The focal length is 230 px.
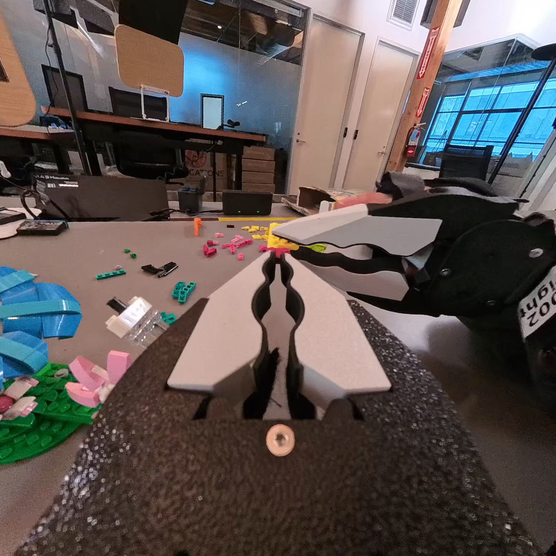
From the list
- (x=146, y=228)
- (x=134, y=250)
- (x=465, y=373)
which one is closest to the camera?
(x=465, y=373)

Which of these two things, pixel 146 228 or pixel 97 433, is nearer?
pixel 97 433

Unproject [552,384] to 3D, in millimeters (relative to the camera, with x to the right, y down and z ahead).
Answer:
(114, 44, 97)

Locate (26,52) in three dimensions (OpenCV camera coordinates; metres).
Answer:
(-2.630, -2.358, 2.437)

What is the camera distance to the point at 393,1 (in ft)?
11.225

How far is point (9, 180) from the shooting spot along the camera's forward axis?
161.4cm

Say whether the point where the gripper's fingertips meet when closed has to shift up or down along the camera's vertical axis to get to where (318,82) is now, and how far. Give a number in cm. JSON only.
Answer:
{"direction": "up", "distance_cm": 303.9}

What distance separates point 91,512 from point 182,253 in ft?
1.225

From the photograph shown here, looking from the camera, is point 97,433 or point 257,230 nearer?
point 97,433

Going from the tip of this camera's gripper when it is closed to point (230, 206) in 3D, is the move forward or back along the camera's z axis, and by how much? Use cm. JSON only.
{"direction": "forward", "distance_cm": 43.0}

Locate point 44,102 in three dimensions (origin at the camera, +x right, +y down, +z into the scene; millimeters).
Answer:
(-2638, -1980, 2635)

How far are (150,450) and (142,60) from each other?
1777mm

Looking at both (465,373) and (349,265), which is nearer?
(349,265)

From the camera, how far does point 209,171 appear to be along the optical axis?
3.754 meters

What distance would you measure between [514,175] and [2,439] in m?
7.260

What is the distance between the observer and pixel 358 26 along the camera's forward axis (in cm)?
342.1

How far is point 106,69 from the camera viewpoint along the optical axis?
107.28 inches

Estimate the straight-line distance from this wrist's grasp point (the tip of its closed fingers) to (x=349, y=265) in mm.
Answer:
53

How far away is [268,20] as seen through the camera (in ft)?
10.006

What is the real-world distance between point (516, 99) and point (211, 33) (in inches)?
208.67

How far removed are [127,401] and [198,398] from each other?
1.8 cm

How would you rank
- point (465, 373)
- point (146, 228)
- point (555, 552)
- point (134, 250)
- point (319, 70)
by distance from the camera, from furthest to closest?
1. point (319, 70)
2. point (146, 228)
3. point (134, 250)
4. point (465, 373)
5. point (555, 552)

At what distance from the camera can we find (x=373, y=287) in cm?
16.8

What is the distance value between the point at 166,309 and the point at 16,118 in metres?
0.436

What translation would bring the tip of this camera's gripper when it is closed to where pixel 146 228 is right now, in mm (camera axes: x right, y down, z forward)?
(-258, -83, 307)

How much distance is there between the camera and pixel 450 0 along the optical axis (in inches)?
98.93

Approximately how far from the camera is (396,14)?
352.4 centimetres
